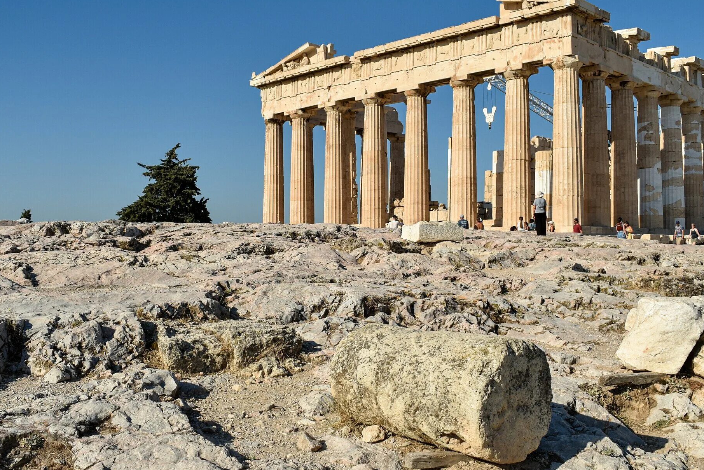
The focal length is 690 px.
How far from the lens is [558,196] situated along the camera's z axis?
994 inches

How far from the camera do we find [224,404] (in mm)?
7116

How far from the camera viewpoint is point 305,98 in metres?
34.3

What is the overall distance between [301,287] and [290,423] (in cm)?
399

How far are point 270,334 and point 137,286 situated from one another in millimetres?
3363

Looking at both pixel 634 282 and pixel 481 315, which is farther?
pixel 634 282

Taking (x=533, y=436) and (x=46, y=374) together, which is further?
(x=46, y=374)

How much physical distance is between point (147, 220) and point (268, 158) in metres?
10.4

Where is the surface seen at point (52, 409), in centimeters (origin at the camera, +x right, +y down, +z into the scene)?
(-270, 158, 625)

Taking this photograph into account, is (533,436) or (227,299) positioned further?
(227,299)

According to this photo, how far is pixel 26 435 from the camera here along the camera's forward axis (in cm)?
565

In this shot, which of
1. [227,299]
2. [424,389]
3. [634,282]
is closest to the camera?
[424,389]

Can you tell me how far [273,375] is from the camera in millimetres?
7916

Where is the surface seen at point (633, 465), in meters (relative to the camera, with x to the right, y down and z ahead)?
(2.62, 2.15, 6.35)

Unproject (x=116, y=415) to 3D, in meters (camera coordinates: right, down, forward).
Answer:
(-2.13, 1.64, 6.25)

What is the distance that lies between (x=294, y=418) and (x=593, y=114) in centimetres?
2374

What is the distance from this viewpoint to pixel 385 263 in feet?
45.1

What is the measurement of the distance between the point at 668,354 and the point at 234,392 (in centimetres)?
511

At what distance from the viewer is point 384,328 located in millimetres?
6734

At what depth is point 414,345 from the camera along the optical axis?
6.14 meters

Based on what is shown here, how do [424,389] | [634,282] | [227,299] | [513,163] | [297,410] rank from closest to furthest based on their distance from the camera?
[424,389] < [297,410] < [227,299] < [634,282] < [513,163]

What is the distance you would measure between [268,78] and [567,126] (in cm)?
1717

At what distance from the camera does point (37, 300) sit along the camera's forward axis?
9.17 meters
